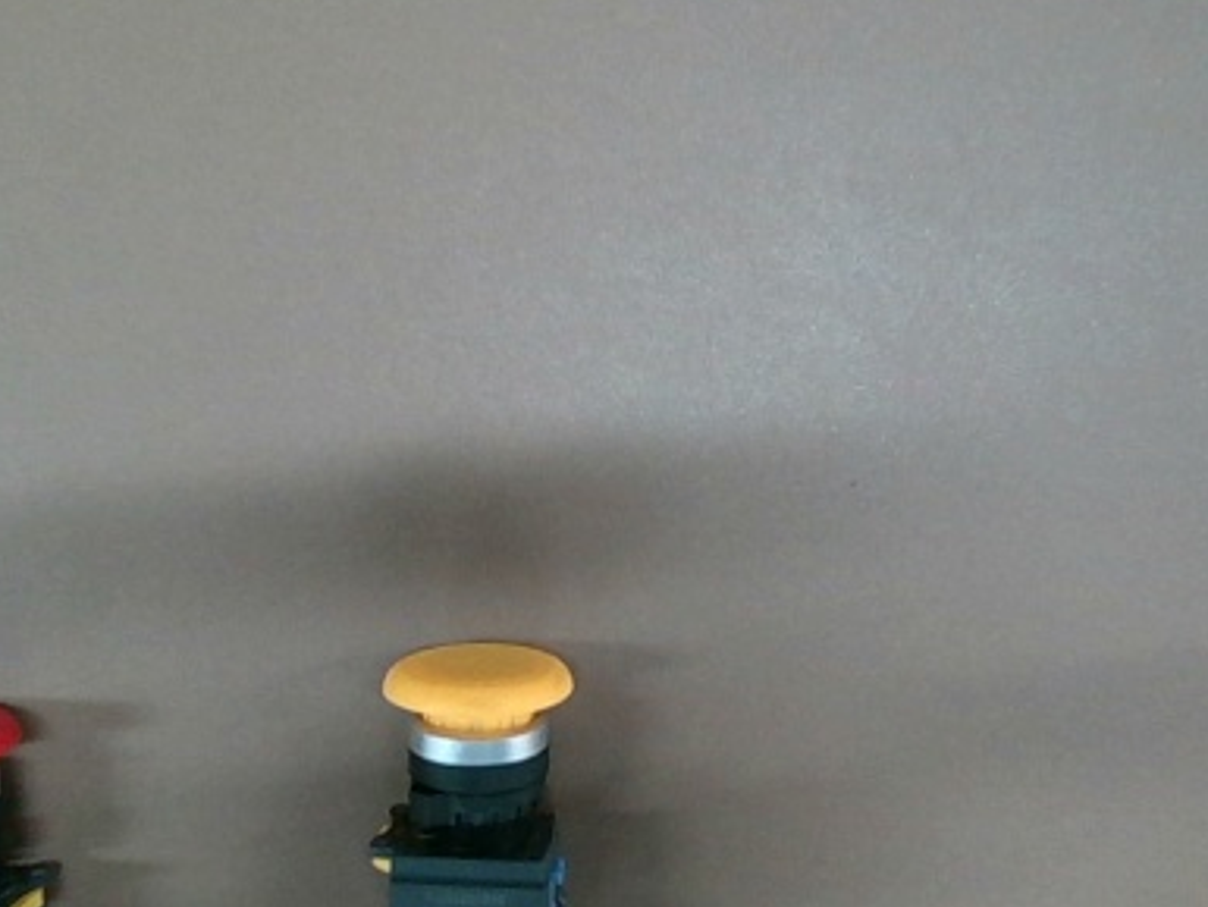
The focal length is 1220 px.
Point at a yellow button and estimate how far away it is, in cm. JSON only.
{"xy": [475, 692], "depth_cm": 24.6}
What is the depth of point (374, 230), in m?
0.262
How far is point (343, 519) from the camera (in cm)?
26.9
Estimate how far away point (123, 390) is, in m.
0.265
